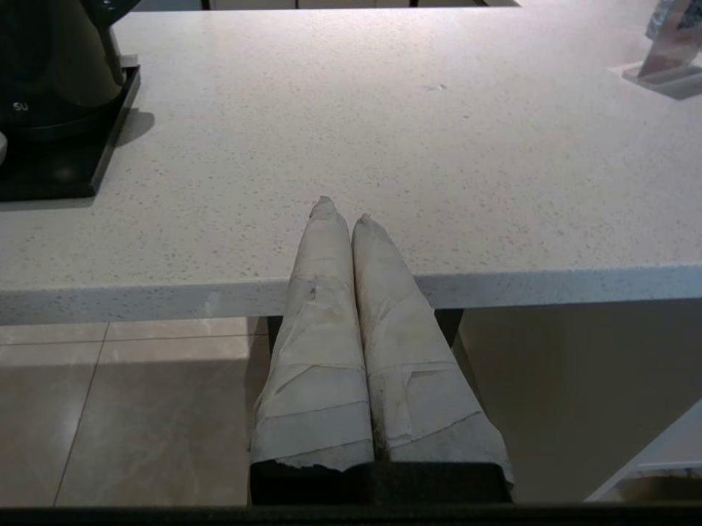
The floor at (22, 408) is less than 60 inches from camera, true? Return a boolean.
true
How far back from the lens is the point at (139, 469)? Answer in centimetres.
104.6 centimetres
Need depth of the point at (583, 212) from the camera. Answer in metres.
0.374 metres
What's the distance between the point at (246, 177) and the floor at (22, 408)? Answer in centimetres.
112.8 centimetres
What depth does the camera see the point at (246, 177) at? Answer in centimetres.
39.3 centimetres
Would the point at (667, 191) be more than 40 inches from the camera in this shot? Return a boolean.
false
